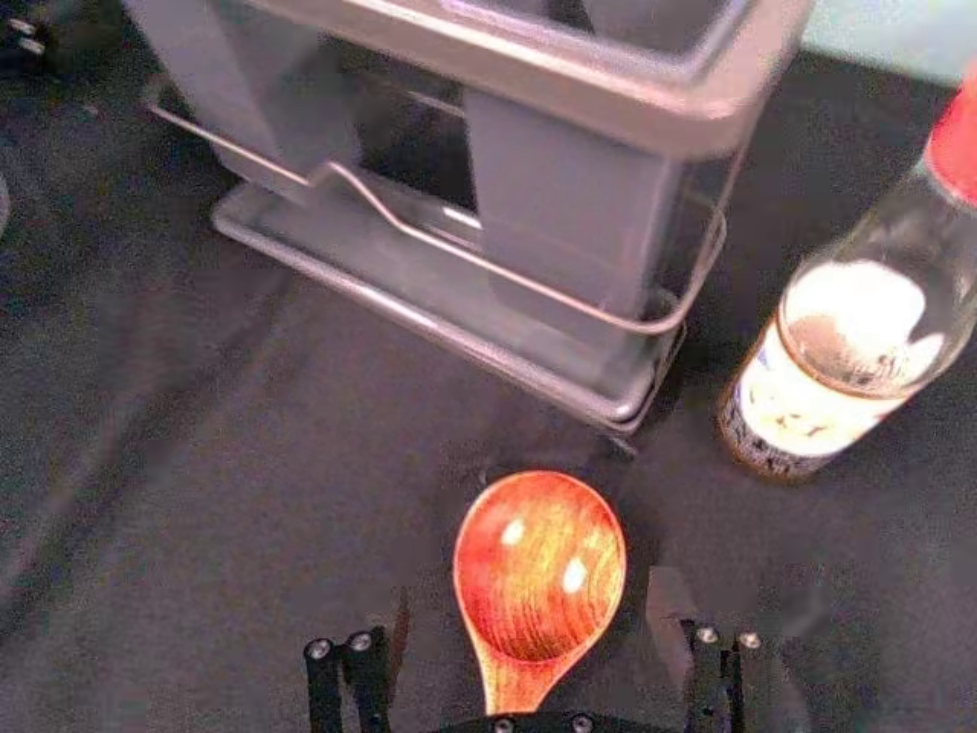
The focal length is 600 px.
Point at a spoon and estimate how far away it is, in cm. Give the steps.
Position in the image: (541, 564)
Edge pixels: (461, 608), (625, 566)
Apparent size = √((625 − 461)² + (608 − 566)²) = 169 px
Actual size ≈ 5.8 cm
Depth = focal length × actual size ÷ apparent size = 600 × 5.8 ÷ 169 = 20.6 cm
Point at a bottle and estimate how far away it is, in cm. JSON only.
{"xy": [877, 313], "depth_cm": 15.2}
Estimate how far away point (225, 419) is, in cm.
27.0
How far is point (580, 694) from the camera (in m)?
0.211
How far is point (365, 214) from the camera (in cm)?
30.4
